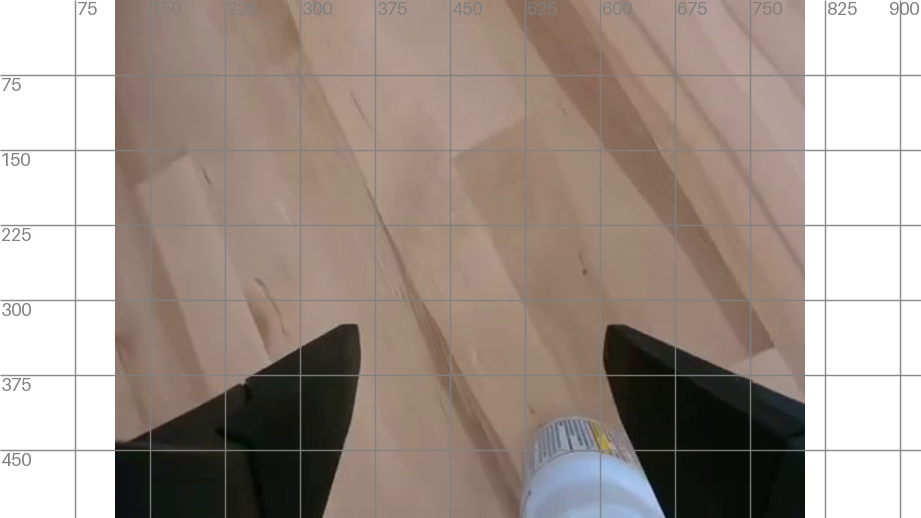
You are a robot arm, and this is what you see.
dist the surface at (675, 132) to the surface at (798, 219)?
approximately 6.8 cm
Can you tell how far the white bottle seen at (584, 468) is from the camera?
approximately 16.1 cm
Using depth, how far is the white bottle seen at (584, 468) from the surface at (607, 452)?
approximately 1.6 cm
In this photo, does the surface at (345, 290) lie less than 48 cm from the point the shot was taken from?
yep
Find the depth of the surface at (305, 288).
approximately 25.4 cm
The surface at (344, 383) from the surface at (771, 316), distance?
approximately 20.7 cm
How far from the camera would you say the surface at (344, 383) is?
approximately 9.1 cm
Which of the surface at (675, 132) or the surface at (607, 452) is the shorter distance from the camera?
the surface at (607, 452)
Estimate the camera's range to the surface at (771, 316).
approximately 21.6 cm
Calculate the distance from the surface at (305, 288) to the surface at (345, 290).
approximately 2.4 cm
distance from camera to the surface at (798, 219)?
approximately 21.8 cm
